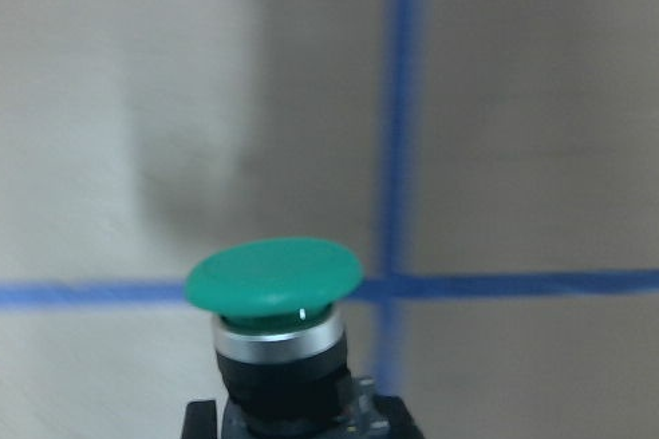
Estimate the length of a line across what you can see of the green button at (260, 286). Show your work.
Real size ~ 3.9 cm
Opposite edges: (187, 297), (361, 272)
Apparent size = sqrt((361 - 187)**2 + (297 - 272)**2) = 176 px
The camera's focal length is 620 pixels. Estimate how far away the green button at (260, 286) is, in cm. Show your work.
Depth = focal length * real size / apparent size = 620 * 3.9 / 176 = 13.7 cm
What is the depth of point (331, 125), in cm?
21.3
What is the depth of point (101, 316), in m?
0.23
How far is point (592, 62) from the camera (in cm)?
21.0
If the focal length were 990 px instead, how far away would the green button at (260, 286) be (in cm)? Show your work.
Depth = focal length * real size / apparent size = 990 * 3.9 / 176 = 21.9 cm
